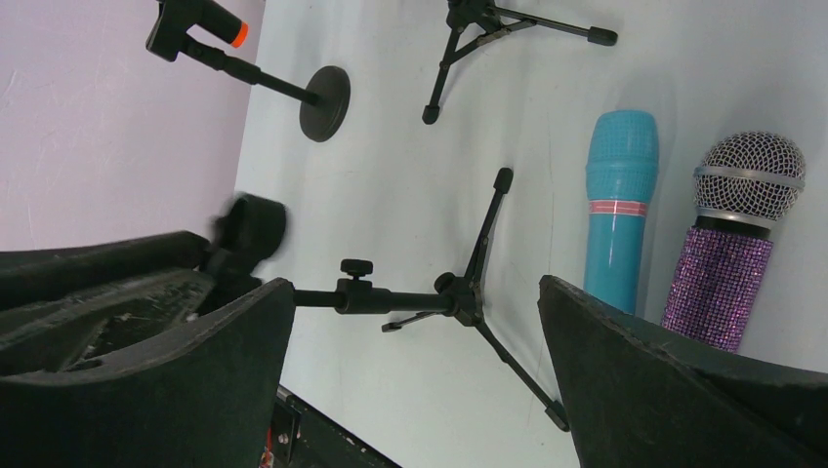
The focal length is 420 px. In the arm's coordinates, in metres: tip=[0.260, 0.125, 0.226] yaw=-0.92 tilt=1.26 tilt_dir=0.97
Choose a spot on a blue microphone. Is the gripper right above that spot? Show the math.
Blue microphone: at (622, 165)
Going straight down, the gripper lands at: (628, 310)
Offset right in the picture: about 0.021 m
Offset up in the picture: about 0.091 m
Picture right, in the arm's axes = (cos(yaw), sin(yaw)) = (cos(-0.92), sin(-0.92)) = (0.606, -0.796)
Picture up, in the arm's axes = (-sin(yaw), cos(yaw)) = (0.796, 0.606)
Move = offset right * picture right + offset up * picture up = 0.021 * (0.606, -0.796) + 0.091 * (0.796, 0.606) = (0.085, 0.038) m
New position = tip + move = (0.260, 0.125) + (0.085, 0.038) = (0.345, 0.163) m
Distance to move = sqrt(0.085^2 + 0.038^2) = 0.093 m
Lined up (within 0.02 m)? 0.093 >= 0.02, so no
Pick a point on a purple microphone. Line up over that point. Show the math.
Purple microphone: at (749, 175)
Going straight down, the gripper lands at: (628, 310)
Offset right in the picture: about 0.085 m
Offset up in the picture: about 0.064 m
Picture right, in the arm's axes = (cos(yaw), sin(yaw)) = (cos(-0.92), sin(-0.92)) = (0.606, -0.796)
Picture up, in the arm's axes = (-sin(yaw), cos(yaw)) = (0.796, 0.606)
Move = offset right * picture right + offset up * picture up = 0.085 * (0.606, -0.796) + 0.064 * (0.796, 0.606) = (0.102, -0.029) m
New position = tip + move = (0.260, 0.125) + (0.102, -0.029) = (0.362, 0.096) m
Distance to move = sqrt(0.102^2 + (-0.029)^2) = 0.106 m
Lined up already (within 0.02 m)? 0.106 >= 0.02, so no
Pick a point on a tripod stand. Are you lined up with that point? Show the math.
Tripod stand: at (357, 297)
Going straight down, the gripper lands at: (628, 310)
Offset right in the picture: about -0.119 m
Offset up in the picture: about 0.007 m
Picture right, in the arm's axes = (cos(yaw), sin(yaw)) = (cos(-0.92), sin(-0.92)) = (0.606, -0.796)
Picture up, in the arm's axes = (-sin(yaw), cos(yaw)) = (0.796, 0.606)
Move = offset right * picture right + offset up * picture up = -0.119 * (0.606, -0.796) + 0.007 * (0.796, 0.606) = (-0.067, 0.099) m
New position = tip + move = (0.260, 0.125) + (-0.067, 0.099) = (0.193, 0.224) m
Distance to move = sqrt((-0.067)^2 + 0.099^2) = 0.120 m
Lined up (within 0.02 m)? 0.120 >= 0.02, so no
